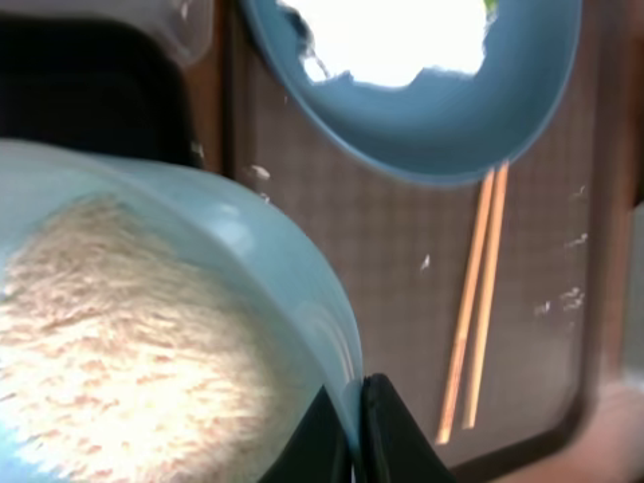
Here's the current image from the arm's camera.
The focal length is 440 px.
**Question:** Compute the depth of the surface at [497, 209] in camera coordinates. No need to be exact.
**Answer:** The z-distance from the camera to the surface at [497, 209] is 297 mm.

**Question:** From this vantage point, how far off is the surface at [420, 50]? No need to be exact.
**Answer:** Seen from the camera, the surface at [420, 50] lies at a depth of 234 mm.

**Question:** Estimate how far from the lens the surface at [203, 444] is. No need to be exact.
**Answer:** The surface at [203, 444] has a depth from the camera of 118 mm.

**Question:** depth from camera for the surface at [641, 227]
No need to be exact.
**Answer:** The surface at [641, 227] sits 357 mm from the camera.

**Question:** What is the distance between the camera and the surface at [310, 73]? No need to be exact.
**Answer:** The z-distance from the camera to the surface at [310, 73] is 221 mm.

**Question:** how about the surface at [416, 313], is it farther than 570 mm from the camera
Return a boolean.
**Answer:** false

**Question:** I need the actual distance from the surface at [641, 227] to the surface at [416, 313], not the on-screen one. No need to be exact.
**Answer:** The surface at [641, 227] and the surface at [416, 313] sit about 236 mm from each other.

